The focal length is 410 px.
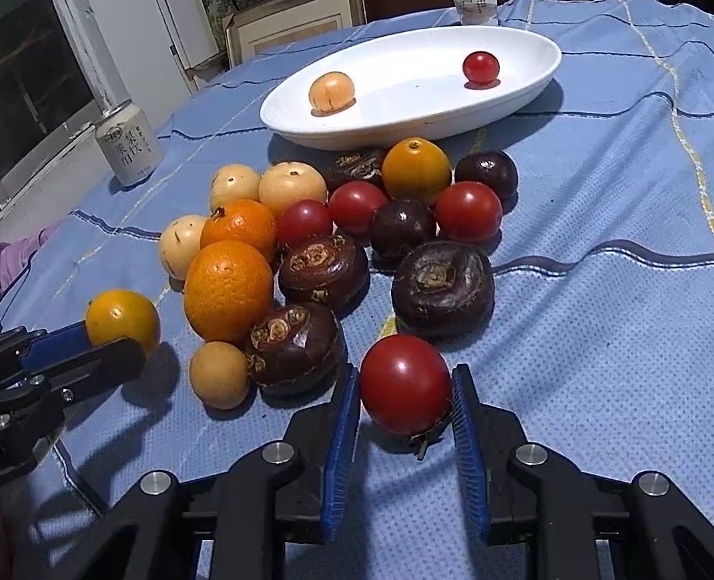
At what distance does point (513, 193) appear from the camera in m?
0.20

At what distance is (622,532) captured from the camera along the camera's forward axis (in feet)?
0.19

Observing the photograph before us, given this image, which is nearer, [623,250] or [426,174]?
[623,250]

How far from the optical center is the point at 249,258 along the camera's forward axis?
0.17 m

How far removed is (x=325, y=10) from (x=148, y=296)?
4.645 ft

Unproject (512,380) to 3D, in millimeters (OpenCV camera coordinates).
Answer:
(52, 32, 131)

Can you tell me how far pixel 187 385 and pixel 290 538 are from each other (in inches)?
5.23

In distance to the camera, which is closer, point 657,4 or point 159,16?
point 657,4

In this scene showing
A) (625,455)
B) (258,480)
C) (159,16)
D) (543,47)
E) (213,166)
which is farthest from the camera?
(159,16)

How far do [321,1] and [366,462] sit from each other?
5.116ft

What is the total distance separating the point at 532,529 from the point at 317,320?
0.11m

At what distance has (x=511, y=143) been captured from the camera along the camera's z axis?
23.9 cm

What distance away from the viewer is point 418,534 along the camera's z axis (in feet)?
0.35

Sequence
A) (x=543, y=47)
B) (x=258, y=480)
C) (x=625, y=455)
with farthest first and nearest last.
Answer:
(x=543, y=47), (x=625, y=455), (x=258, y=480)

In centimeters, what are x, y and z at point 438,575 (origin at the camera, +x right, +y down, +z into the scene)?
(2.1, 8.3, 9.6)

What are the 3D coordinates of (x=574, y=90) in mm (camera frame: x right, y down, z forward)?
(173, -163, 271)

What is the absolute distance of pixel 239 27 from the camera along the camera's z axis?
139.8 cm

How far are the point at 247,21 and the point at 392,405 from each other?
1.75 meters

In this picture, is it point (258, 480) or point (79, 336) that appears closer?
point (258, 480)

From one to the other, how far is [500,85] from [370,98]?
116 mm

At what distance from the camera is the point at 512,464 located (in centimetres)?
7.4

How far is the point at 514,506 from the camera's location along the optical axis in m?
0.07

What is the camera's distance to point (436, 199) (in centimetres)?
20.5
